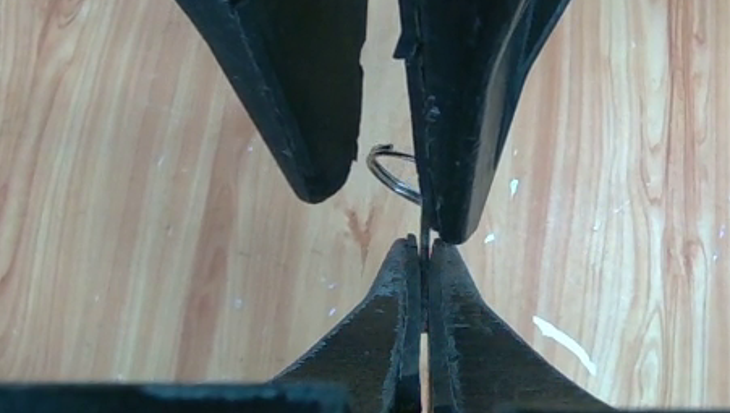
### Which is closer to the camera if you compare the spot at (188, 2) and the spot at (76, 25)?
The spot at (188, 2), by the look of it.

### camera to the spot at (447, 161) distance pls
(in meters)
Around 0.095 m.

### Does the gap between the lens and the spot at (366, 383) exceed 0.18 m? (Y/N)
N

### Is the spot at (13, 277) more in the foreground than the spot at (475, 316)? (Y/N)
N

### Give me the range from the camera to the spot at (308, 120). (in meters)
That's 0.106 m.

